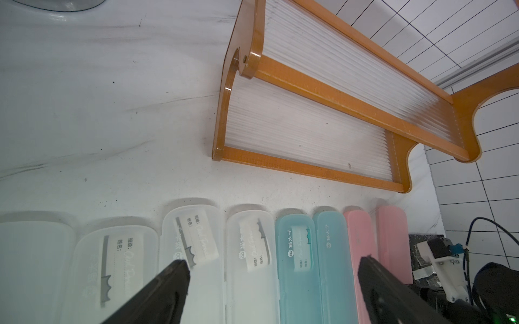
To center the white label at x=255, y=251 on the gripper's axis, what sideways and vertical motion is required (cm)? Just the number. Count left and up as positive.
[+1.7, -15.3]
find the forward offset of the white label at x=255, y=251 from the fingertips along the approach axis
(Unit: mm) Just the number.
129
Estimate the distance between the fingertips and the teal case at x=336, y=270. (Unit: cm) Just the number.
29.6
